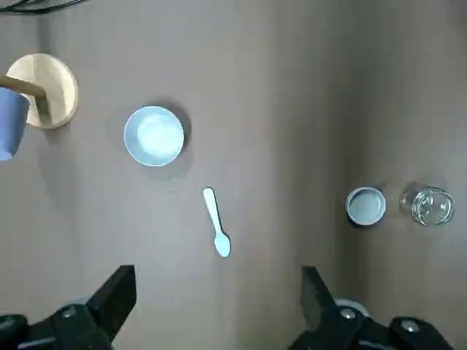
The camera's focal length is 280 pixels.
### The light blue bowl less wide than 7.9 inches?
yes

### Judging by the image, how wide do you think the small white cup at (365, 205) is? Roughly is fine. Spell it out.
three inches

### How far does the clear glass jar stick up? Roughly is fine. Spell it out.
three inches

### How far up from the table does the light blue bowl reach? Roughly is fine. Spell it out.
one inch

